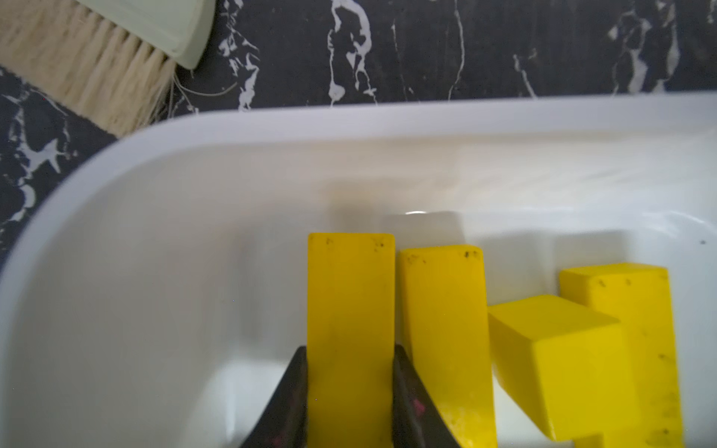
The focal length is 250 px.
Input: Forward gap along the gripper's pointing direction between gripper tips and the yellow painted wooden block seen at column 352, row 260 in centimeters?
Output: Something like 0.6 centimeters.
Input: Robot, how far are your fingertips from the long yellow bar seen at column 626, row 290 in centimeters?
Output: I'd put it at 10.2 centimeters.
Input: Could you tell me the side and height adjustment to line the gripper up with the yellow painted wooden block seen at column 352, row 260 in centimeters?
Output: 0.0 centimeters right and 3.9 centimeters up, then it's aligned.
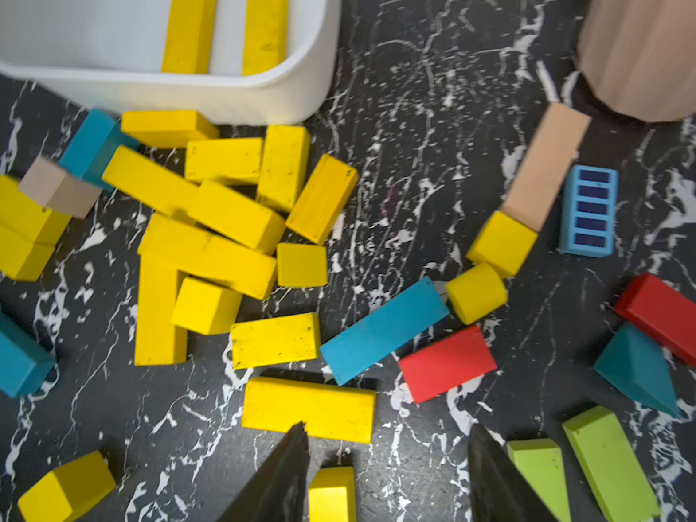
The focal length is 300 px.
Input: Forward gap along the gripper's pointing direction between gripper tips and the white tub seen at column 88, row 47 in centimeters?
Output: Something like 24.1 centimeters.
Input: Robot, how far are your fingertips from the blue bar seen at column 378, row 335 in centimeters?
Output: I'd put it at 11.2 centimeters.
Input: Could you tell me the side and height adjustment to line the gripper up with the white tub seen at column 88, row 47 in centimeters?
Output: 25.8 centimeters left and 13.3 centimeters up, then it's aligned.
